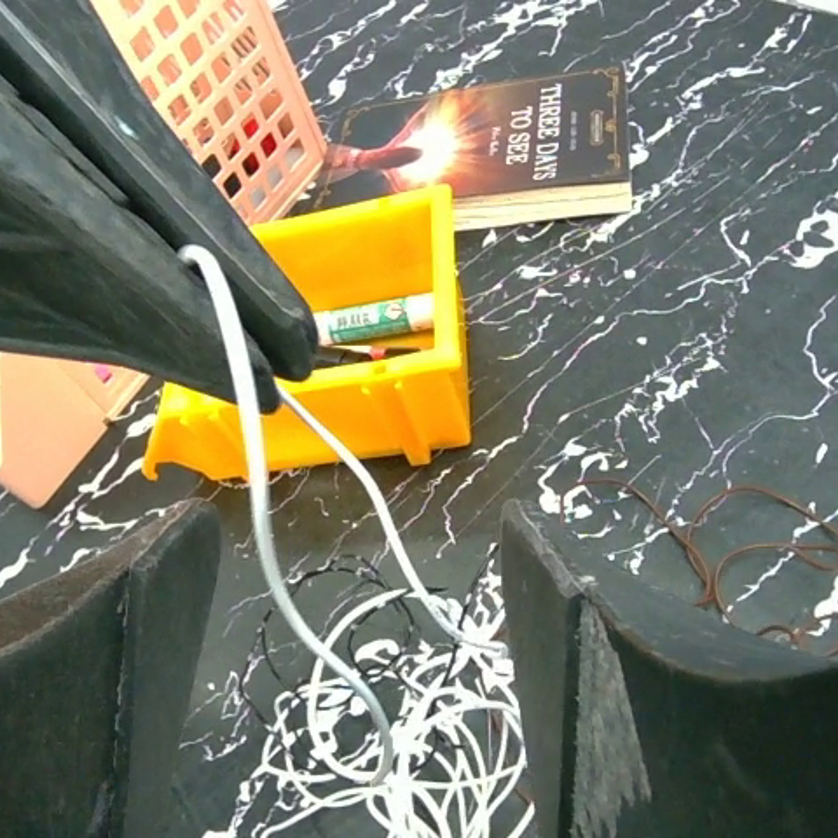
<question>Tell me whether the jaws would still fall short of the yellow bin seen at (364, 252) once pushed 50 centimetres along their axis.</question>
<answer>no</answer>
